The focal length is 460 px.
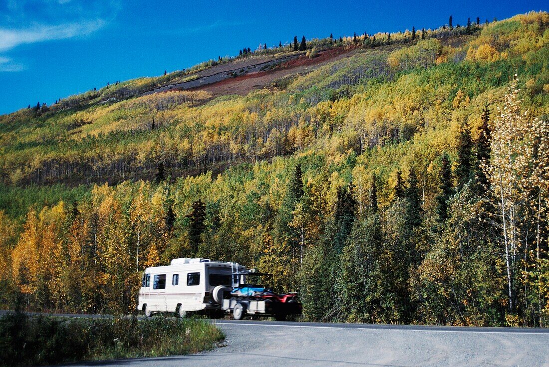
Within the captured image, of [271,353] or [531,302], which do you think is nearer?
[271,353]

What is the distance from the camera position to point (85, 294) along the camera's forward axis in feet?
197

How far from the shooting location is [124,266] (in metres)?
54.0

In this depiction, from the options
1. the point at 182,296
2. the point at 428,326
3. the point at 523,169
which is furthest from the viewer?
the point at 182,296

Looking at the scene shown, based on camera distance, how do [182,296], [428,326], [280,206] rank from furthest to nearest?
[280,206] > [182,296] > [428,326]

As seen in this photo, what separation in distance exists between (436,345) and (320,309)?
33469mm

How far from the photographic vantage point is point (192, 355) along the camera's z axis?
12.8 meters

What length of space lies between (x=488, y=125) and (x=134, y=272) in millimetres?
43262

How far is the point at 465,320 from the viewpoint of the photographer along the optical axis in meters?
30.5

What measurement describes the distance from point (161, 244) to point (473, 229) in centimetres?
3997

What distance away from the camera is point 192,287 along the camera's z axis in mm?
28828

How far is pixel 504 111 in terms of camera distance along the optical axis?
2511cm

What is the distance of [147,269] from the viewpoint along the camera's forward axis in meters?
33.5

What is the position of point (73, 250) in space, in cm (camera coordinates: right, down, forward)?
(-2923, 977, 6631)

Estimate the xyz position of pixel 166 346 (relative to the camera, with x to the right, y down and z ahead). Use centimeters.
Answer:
(-344, 521, 1452)

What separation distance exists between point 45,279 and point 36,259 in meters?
3.68

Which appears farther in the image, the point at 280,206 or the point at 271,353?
the point at 280,206

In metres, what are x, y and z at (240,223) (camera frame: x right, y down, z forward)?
(-5.09, 6.07, 68.81)

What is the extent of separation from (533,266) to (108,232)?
5112 cm

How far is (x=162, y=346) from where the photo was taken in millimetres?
14609

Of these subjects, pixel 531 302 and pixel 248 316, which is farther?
pixel 248 316

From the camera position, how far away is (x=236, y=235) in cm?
6362

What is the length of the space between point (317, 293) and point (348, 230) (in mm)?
16013
